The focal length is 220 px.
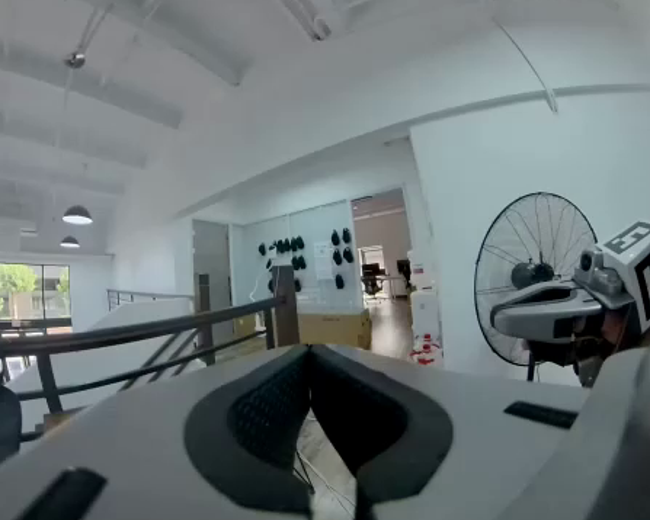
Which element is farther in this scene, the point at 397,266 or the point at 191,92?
the point at 397,266

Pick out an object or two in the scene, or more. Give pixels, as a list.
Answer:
- railing (55, 340)

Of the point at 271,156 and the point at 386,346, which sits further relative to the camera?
the point at 386,346

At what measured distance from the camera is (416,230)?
305.5cm

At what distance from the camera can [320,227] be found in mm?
3728

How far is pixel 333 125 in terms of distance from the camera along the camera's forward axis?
1515 millimetres

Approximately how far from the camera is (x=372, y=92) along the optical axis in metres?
1.365

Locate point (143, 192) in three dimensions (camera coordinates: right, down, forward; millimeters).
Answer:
(-3403, -1218, 3200)

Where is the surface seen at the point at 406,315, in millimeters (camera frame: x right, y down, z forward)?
(1736, 1205, 4569)

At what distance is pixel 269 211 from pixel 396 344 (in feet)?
10.696

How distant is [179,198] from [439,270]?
3.062m

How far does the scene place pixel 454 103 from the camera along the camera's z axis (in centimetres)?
112.9

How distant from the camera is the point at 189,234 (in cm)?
338.3

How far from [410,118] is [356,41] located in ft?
3.274

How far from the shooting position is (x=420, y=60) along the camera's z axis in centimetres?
118.5

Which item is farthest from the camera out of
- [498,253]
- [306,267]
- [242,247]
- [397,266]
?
[397,266]

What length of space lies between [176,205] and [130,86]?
1.774 metres

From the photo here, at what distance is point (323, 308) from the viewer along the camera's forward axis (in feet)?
11.734
